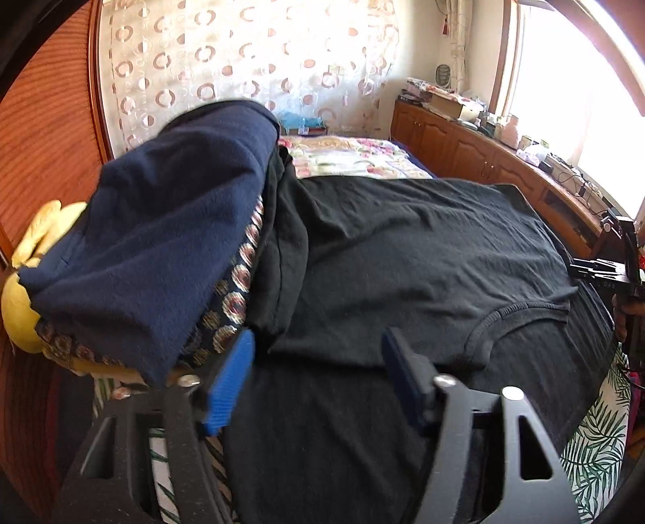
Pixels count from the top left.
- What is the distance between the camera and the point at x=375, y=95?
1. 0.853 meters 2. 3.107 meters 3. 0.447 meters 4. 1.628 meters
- 4. 1.628 meters
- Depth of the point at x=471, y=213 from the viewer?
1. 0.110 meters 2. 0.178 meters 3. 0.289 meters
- 3. 0.289 meters
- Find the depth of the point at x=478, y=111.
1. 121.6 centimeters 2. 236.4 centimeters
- 1. 121.6 centimeters
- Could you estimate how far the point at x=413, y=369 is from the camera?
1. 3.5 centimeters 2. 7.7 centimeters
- 2. 7.7 centimeters
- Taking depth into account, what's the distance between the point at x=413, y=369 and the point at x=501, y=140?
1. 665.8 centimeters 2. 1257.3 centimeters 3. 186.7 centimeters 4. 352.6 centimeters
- 3. 186.7 centimeters
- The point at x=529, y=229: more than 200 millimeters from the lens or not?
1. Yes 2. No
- 1. Yes
